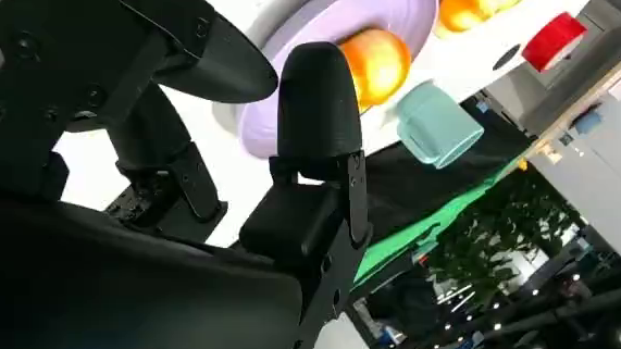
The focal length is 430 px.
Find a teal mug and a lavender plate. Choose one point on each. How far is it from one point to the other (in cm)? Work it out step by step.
Teal mug: at (436, 129), depth ≈ 53.4 cm
Lavender plate: at (393, 0), depth ≈ 33.4 cm
Difference in the image plane ≈ 12.2 cm
Depth difference = 53.4 − 33.4 = 20.0 cm
Total distance = √(difference in the image plane² + depth difference²) = √(12.2² + 20.0²) = 23.4 cm
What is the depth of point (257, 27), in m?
0.271
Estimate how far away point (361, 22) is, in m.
0.337
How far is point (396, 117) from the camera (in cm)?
60.4
